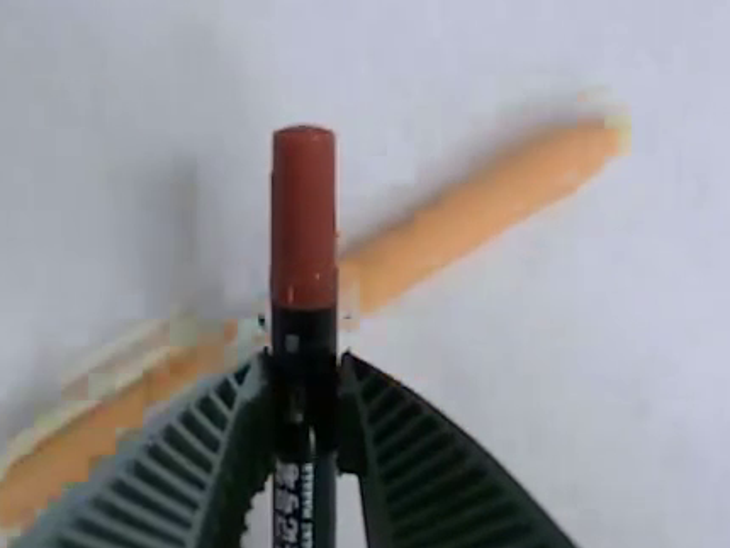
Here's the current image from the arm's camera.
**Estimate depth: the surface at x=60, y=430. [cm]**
15.1 centimetres

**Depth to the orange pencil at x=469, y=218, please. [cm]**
15.2 centimetres

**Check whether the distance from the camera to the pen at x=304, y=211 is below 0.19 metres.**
yes

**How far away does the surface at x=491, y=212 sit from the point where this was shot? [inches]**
6.0 inches

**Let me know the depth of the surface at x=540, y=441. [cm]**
16.1 centimetres

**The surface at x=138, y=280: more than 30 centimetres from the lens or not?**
no

